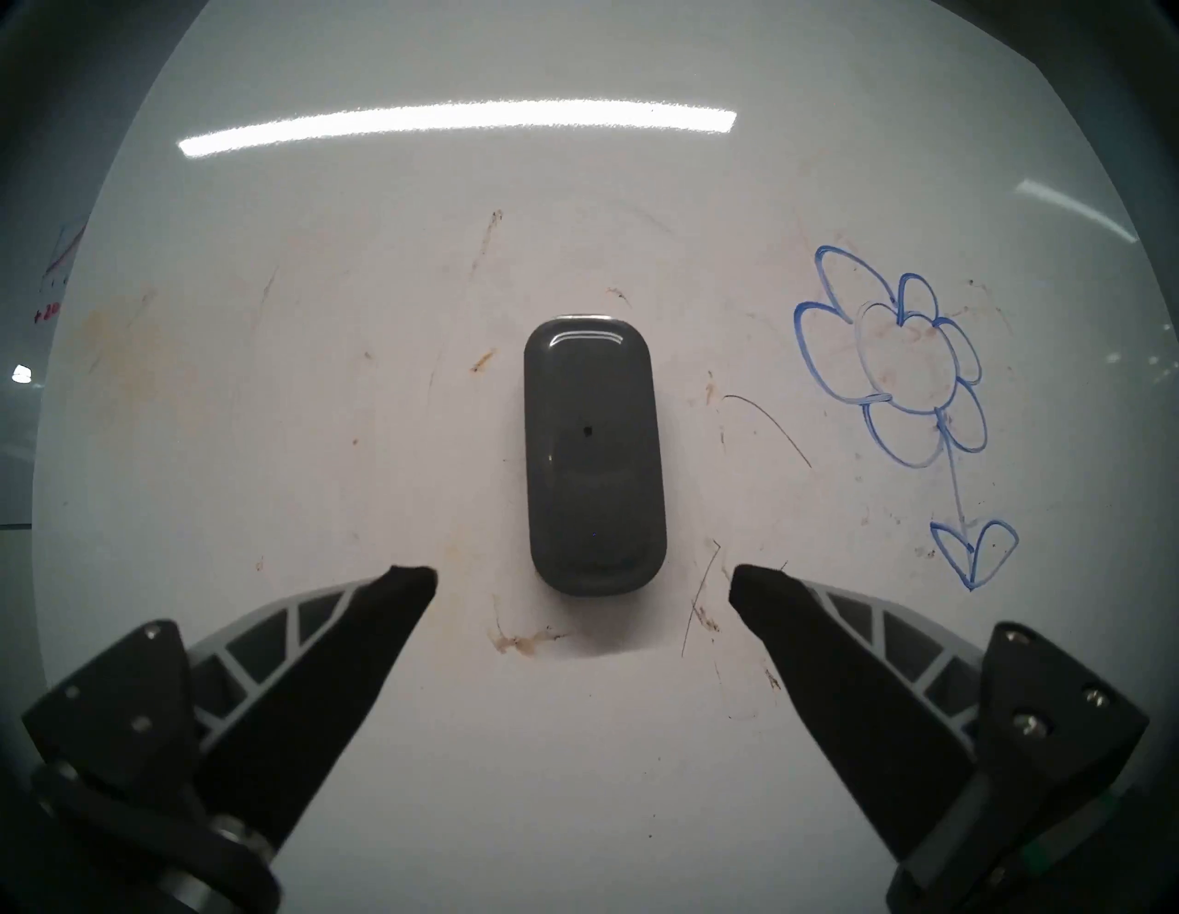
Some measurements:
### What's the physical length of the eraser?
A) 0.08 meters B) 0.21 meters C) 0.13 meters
C)

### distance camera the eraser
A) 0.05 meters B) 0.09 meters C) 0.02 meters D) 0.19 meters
D)

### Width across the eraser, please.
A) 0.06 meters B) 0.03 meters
A)

